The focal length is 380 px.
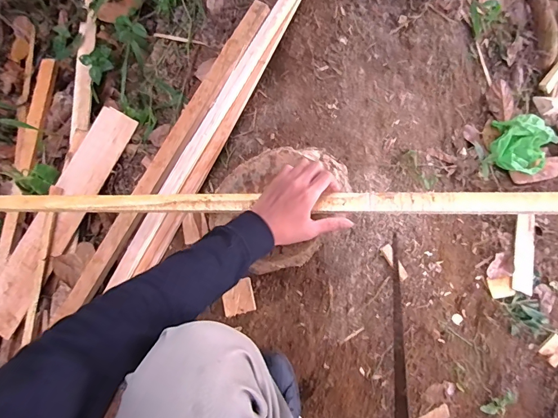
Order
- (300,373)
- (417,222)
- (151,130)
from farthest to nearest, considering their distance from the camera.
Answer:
(151,130), (417,222), (300,373)

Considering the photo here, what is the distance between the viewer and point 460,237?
85.0 centimetres

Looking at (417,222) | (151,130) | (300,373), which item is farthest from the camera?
(151,130)

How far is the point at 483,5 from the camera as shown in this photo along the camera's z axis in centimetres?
86.2

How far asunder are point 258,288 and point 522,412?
0.67m

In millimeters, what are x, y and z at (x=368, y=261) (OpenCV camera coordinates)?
(176, 103, 738)

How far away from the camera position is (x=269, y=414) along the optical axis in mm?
363

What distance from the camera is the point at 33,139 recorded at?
98.8 centimetres

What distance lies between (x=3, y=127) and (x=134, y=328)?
98.0 centimetres

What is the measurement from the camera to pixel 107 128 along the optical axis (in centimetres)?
91.6

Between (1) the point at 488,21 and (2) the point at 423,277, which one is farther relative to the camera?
(1) the point at 488,21

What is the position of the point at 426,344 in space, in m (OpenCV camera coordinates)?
(0.291, 0.266, 0.740)

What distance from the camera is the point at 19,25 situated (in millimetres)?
1158

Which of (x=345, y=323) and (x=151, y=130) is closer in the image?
(x=345, y=323)

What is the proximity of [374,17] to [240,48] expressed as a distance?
30.0 cm

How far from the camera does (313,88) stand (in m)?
0.80

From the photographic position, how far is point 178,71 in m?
0.86

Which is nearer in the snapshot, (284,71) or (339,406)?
(339,406)

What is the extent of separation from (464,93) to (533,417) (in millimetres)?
771

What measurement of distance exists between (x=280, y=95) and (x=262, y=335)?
48.2cm

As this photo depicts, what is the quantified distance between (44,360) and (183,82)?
666mm

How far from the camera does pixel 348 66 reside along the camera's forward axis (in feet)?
2.66

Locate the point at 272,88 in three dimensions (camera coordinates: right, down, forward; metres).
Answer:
(-0.012, -0.257, 0.807)
